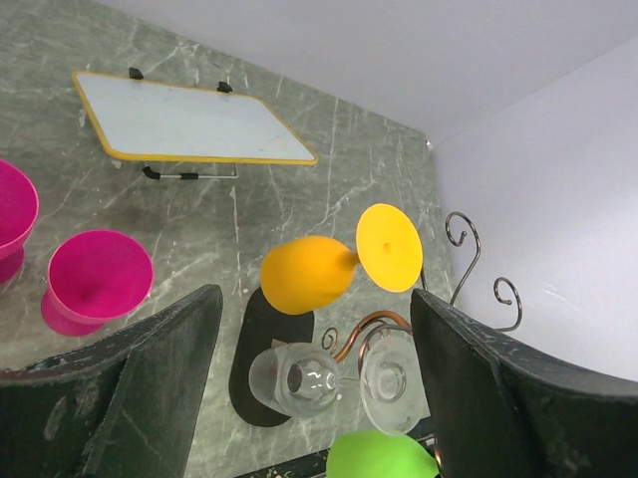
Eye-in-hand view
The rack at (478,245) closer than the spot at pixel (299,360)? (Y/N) N
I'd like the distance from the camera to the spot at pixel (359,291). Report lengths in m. 0.76
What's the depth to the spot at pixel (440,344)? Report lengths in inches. 4
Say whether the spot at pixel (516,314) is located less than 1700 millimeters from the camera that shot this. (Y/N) Y
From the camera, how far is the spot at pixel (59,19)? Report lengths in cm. 55
